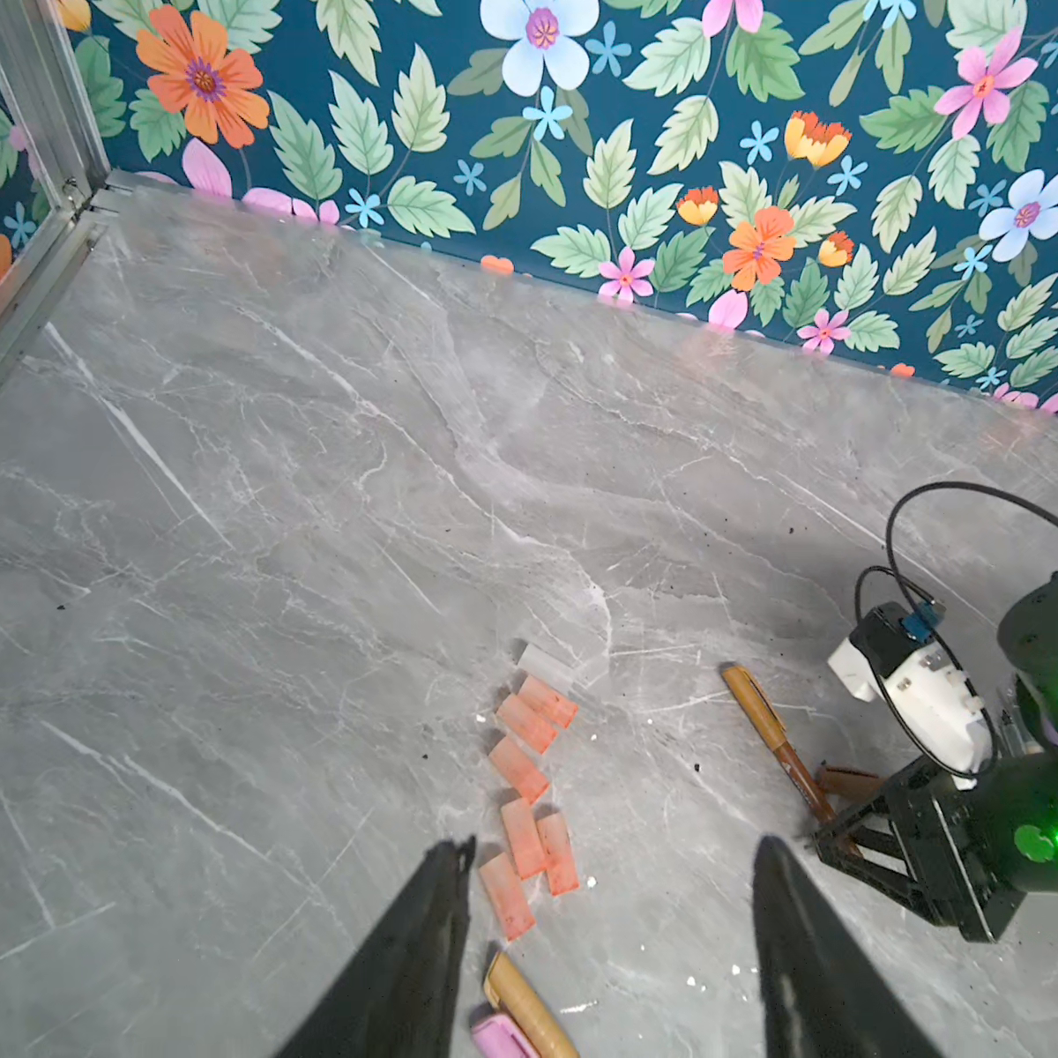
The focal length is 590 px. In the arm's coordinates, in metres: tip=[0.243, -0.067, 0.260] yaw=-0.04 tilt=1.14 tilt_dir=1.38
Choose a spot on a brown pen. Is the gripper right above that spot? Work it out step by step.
Brown pen: pixel (771, 741)
Going straight down, the gripper lands at: (447, 973)
Offset right in the image ≈ 0.190 m
Offset up in the image ≈ 0.118 m
Image right, in the arm's axes = (cos(yaw), sin(yaw)) = (cos(-0.04), sin(-0.04)) = (0.999, -0.040)
Image up, in the arm's axes = (-sin(yaw), cos(yaw)) = (0.040, 0.999)
Move = offset right × image right + offset up × image up = 0.190 × (0.999, -0.040) + 0.118 × (0.040, 0.999) = (0.195, 0.110) m
Target = tip + move = (0.243, -0.067) + (0.195, 0.110) = (0.438, 0.043) m
Length of the move = √(0.195² + 0.110²) = 0.224 m
Lined up (within 0.02 m)? 0.224 ≥ 0.02, so no
